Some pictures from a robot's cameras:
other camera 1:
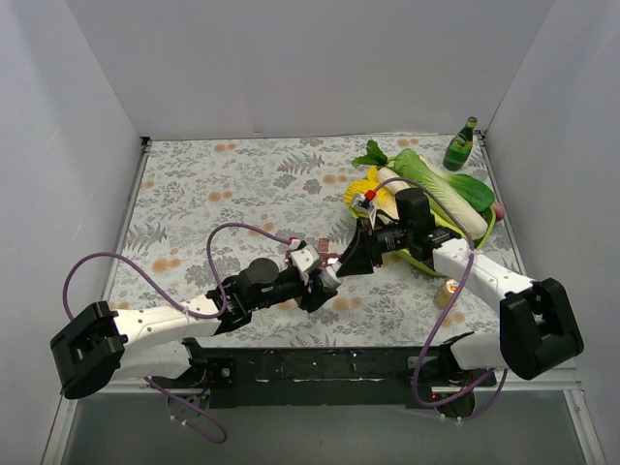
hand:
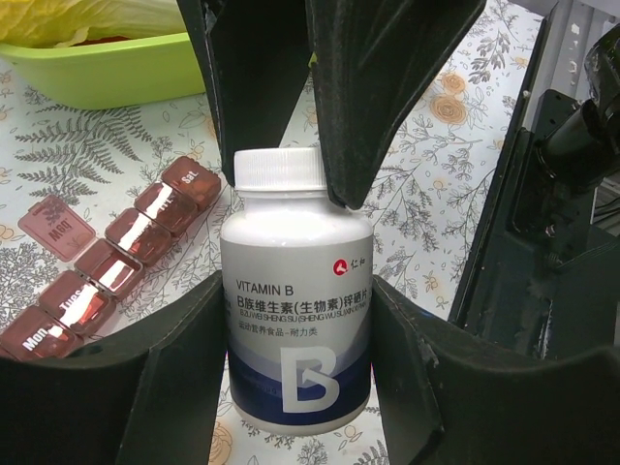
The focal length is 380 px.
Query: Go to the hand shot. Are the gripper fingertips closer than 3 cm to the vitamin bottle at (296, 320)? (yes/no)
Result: No
